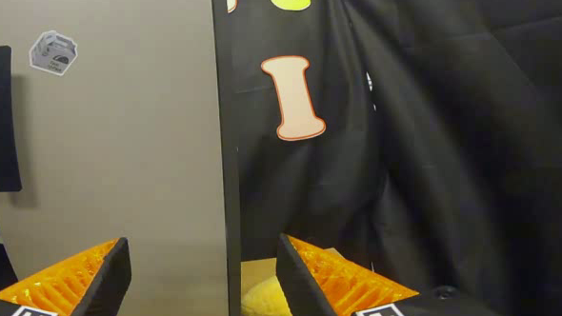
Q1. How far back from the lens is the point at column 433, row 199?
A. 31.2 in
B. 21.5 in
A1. A

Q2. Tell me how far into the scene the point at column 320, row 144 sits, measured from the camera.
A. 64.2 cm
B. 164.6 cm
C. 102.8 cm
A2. C

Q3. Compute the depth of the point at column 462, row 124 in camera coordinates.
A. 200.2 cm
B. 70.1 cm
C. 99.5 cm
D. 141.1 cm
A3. B

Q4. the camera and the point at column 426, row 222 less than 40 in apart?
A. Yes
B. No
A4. A

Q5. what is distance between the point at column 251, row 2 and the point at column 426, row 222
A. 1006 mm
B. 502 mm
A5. A

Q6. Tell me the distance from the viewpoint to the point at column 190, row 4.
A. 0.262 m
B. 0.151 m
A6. A

